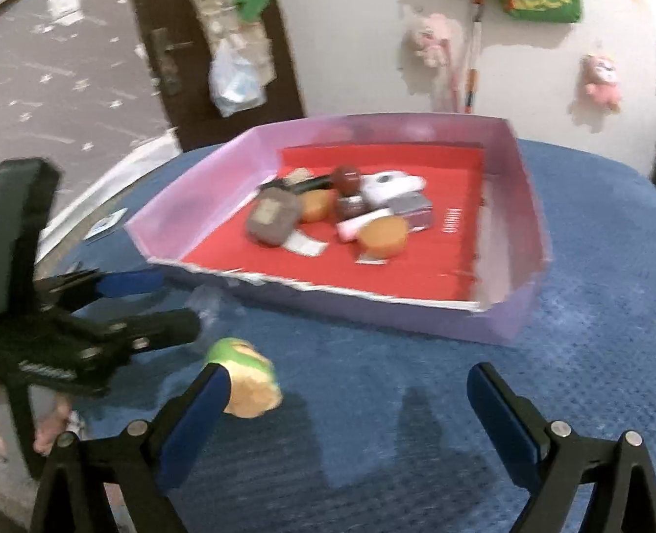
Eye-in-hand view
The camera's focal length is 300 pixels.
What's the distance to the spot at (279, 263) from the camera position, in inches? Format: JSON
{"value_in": 9.7}
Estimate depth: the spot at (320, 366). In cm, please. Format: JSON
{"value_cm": 17.0}
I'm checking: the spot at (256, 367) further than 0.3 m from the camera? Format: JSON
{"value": false}
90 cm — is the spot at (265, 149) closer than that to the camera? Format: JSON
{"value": true}
